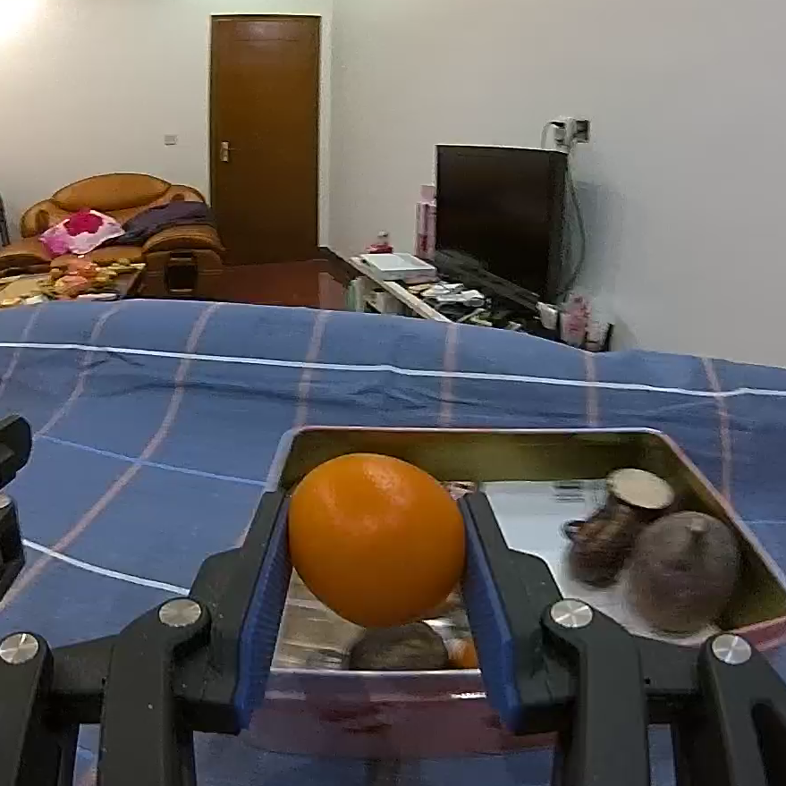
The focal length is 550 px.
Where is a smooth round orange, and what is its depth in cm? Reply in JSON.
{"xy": [375, 531], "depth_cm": 10.0}
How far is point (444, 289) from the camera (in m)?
1.918
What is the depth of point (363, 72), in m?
3.265
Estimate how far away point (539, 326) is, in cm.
146.2
